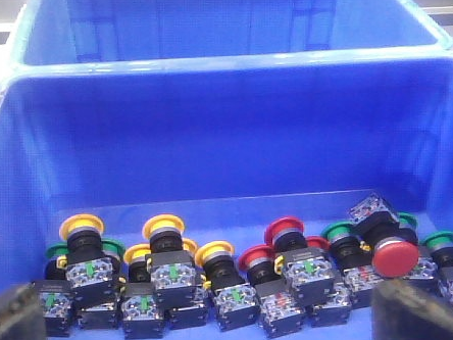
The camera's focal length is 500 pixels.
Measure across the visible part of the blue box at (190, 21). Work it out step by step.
Physical size ≈ 42.9 cm
Opposite edges: (20, 21), (433, 21)
Apparent size = 433 - 20 = 413 px
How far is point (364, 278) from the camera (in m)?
0.437
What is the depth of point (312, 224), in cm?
52.6
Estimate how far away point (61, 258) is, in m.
0.426
